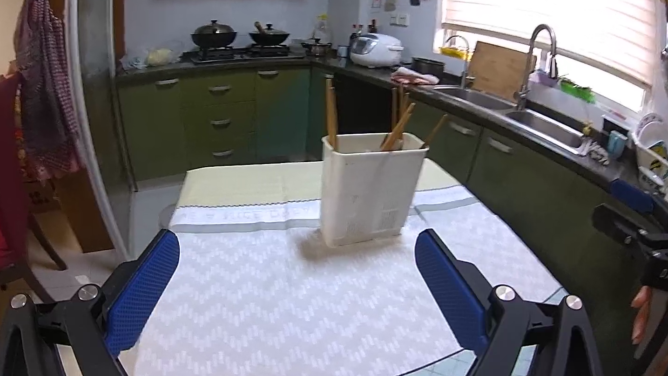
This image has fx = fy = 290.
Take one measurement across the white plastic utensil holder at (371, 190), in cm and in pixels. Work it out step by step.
Physical size: about 16.3 cm
Opposite edges: (373, 133), (373, 239)
Size in pixels = 239 - 133 = 106 px
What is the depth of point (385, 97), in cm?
133.9
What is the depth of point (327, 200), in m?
0.396
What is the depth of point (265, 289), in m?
0.339
